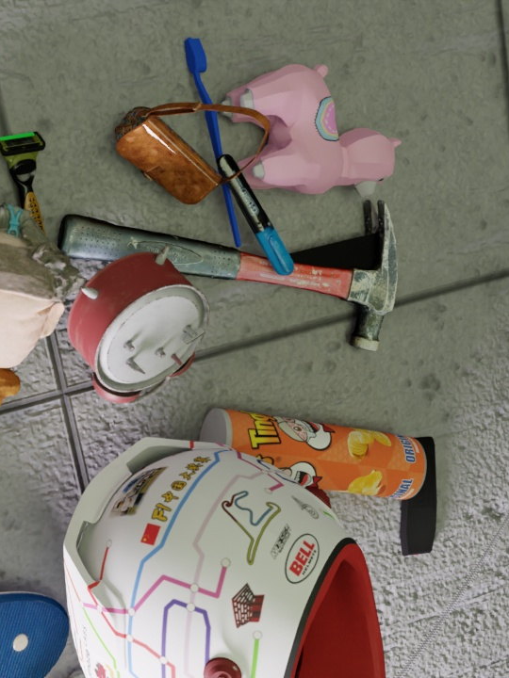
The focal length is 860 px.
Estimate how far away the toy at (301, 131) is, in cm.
77.0
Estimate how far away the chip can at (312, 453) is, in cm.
81.7
